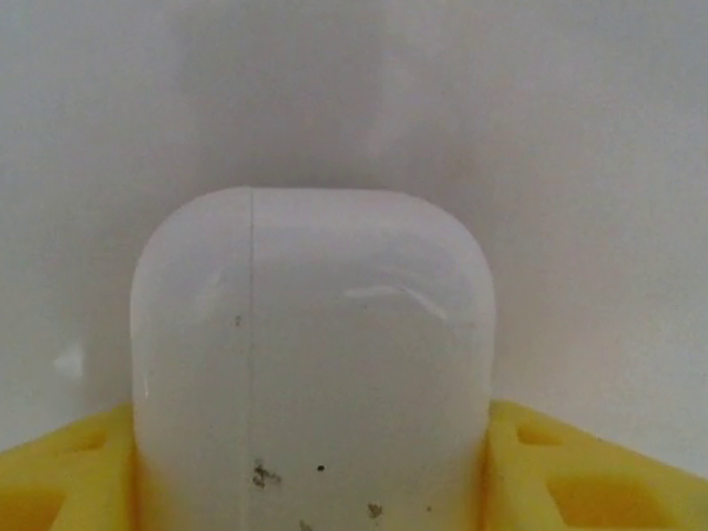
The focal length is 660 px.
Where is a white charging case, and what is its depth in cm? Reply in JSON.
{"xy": [312, 324], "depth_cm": 7.4}
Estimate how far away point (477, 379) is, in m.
0.078
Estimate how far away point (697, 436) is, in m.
0.110
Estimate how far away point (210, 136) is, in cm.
9.7
